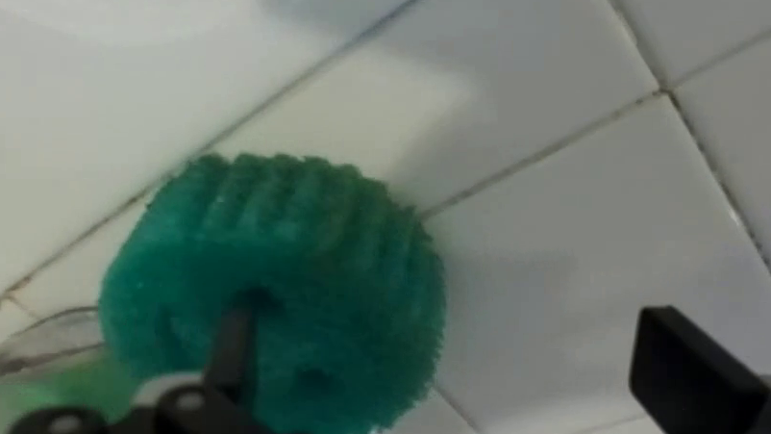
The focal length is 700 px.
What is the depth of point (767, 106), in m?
0.17
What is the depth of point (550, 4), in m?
0.17
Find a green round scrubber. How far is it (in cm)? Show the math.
Position in the image: (277, 225)
Edges: (138, 225), (439, 351)
Size in pixels = sqrt((439 - 138)^2 + (351 - 225)^2) = 326 px
True size ≈ 8.9 cm
Distance from the camera = focal length * true size / size in pixels = 700 * 8.9 / 326 = 19.1 cm
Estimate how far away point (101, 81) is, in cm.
20.0
